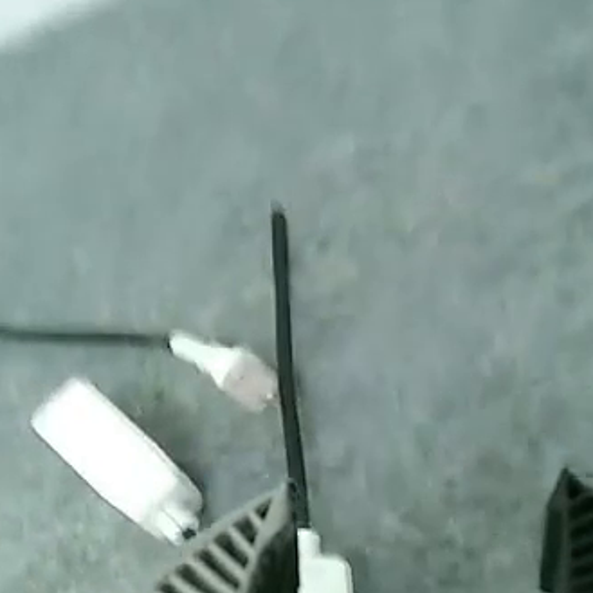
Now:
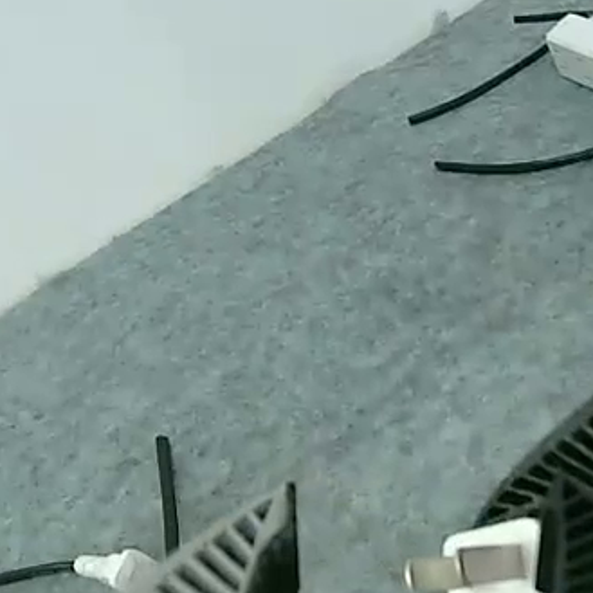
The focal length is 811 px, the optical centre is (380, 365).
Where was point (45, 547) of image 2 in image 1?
[139, 307]
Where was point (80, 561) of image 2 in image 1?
[177, 342]
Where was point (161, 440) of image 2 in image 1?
[277, 217]
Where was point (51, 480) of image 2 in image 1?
[148, 232]
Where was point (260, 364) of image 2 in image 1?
[404, 149]
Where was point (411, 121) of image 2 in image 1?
out of view
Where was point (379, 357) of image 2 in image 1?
[552, 173]
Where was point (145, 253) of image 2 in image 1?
out of view
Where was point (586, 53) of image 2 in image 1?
out of view
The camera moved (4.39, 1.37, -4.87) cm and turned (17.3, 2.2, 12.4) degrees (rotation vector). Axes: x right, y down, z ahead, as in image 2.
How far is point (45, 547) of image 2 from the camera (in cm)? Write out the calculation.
Same point in image 1: (139, 307)
Lens distortion: small
Without the rotation = (139, 307) rotated by (-17.3, -2.2, -12.4) degrees = (116, 614)
Disparity in x = 116 - 45 = 71 px
Pixels from centre = 116 - 380 = -264 px
Depth = (focal length · move right - pixels from centre · move ahead) / disparity = (811 · 4.39 - (-264) · (-4.87)) / 71 = (3560.29 - 1285.68) / 71 = 2274.61 / 71 = 32.0 cm
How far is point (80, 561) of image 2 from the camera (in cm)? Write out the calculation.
Same point in image 1: (177, 342)
Lens distortion: small
Without the rotation = (177, 342) rotated by (-17.3, -2.2, -12.4) degrees = (161, 643)
Disparity in y = 643 - 561 = 82 px
Pixels from centre = 643 - 365 = 278 px
Depth = (focal length · move down - pixels from centre · move ahead) / disparity = (811 · 1.37 - 278 · (-4.87)) / 82 = (1111.07 - (-1353.86)) / 82 = 2464.93 / 82 = 30.1 cm
